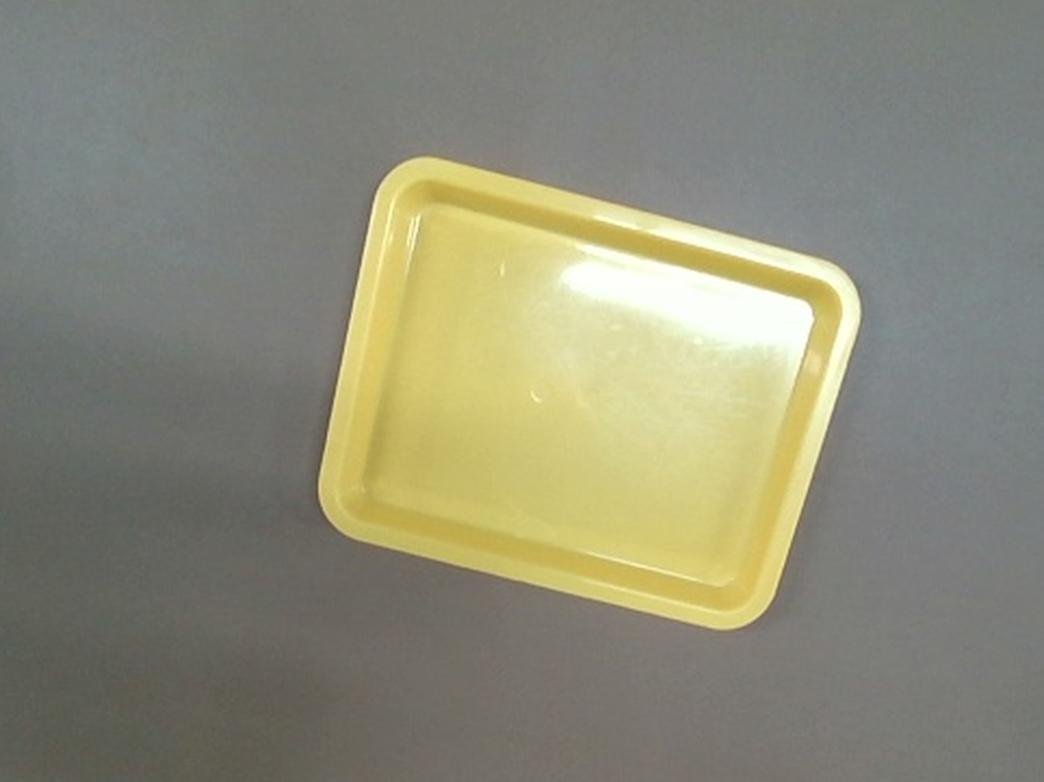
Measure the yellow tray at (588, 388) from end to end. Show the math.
True size ≈ 33.2 cm
Opposite edges: (349, 337), (818, 454)
Size in pixels = √((818 - 349)² + (454 - 337)²) = 483 px
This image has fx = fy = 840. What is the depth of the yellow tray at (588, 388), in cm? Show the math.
Depth = focal length × true size / size in pixels = 840 × 33.2 / 483 = 57.7 cm
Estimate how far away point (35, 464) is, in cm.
62.2
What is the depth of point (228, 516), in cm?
62.5
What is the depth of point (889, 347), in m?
0.585
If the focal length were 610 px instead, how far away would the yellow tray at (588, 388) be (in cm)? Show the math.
Depth = focal length × true size / size in pixels = 610 × 33.2 / 483 = 41.9 cm
